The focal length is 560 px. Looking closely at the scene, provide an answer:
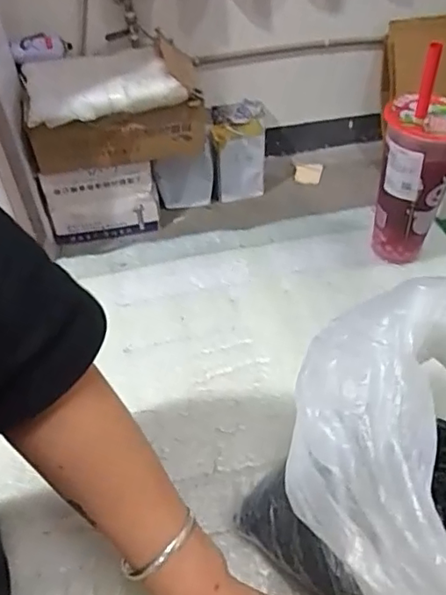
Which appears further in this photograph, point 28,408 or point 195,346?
point 195,346

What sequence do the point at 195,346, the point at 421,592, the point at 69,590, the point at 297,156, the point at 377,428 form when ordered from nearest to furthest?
the point at 421,592 < the point at 377,428 < the point at 69,590 < the point at 195,346 < the point at 297,156

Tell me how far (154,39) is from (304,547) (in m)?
1.561

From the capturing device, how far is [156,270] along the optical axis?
66.7 cm

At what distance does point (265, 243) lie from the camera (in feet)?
2.289

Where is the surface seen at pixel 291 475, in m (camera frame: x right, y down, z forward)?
(0.036, 0.091, 0.296)

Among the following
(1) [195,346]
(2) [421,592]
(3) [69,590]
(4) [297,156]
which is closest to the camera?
(2) [421,592]

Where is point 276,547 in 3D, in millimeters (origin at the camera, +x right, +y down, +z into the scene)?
(40, 186, 433)

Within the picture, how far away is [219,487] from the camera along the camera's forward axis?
1.578ft

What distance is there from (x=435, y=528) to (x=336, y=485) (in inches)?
1.76

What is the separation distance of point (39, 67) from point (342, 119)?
1.122m

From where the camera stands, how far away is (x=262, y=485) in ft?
1.514

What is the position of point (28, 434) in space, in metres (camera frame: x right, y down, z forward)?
(-0.117, 0.082, 0.345)

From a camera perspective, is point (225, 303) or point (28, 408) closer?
point (28, 408)

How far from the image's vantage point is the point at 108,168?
1.678 metres

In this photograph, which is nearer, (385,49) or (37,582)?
(37,582)

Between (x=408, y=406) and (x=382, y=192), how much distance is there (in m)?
0.372

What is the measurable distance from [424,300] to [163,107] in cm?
135.8

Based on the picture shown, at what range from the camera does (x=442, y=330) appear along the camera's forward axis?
32.6 centimetres

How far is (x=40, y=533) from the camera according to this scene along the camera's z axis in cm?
46.8

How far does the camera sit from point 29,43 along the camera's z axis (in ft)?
5.234

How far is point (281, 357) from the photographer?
0.569 m

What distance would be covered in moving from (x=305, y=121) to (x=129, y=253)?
161.7cm
